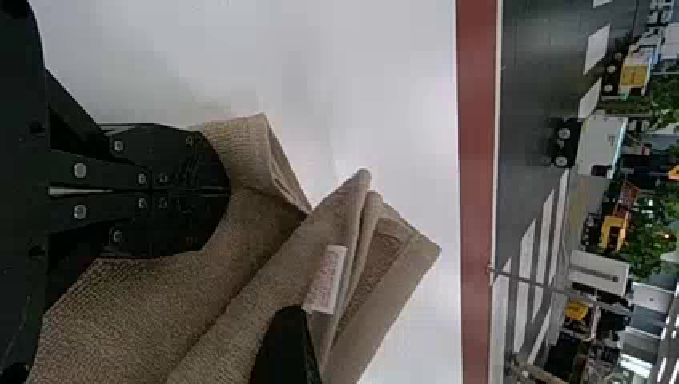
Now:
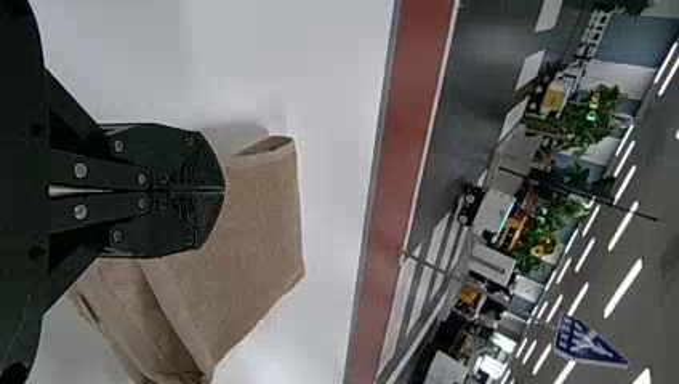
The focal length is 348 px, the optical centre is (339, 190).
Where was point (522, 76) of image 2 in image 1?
[589, 57]
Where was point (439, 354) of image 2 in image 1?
[557, 381]
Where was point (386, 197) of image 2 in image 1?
[463, 212]
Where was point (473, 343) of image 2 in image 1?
[596, 368]
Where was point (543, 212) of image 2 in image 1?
[649, 203]
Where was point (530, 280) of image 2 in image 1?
[653, 286]
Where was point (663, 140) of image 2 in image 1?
out of view
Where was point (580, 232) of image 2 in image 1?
out of view
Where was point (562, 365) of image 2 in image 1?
out of view
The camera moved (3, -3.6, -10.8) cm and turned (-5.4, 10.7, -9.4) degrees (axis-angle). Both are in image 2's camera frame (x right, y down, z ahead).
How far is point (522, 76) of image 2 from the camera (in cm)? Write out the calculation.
In image 1: (589, 57)
Lens distortion: small
Corrected for the turn = (589, 57) rotated by (5.4, -10.7, 9.4) degrees = (526, 70)
Shift in y = 70 - 76 = -6 px, too small to triangulate
Depth ≈ 616.5 cm
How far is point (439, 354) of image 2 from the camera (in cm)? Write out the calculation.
In image 1: (557, 381)
Lens distortion: small
Corrected for the turn = (557, 381) rotated by (5.4, -10.7, 9.4) degrees = (442, 351)
Shift in x = 442 - 439 = 3 px, too small to triangulate
Depth ≈ 775.3 cm
